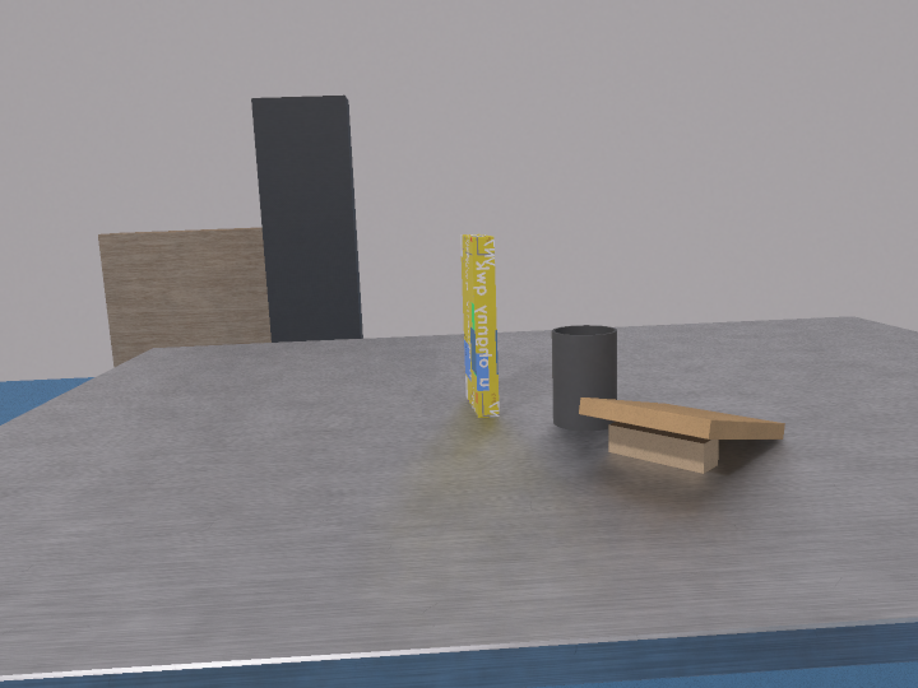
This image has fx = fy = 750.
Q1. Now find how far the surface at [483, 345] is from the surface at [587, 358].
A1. 13.4 cm

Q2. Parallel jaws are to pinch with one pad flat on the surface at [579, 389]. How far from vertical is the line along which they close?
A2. 90°

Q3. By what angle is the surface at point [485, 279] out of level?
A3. 90°

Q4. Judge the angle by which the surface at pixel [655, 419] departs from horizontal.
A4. 76°

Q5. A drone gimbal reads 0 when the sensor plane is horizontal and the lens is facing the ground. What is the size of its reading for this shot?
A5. 80°

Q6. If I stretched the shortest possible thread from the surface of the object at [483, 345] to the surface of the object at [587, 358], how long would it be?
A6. 6.9 cm

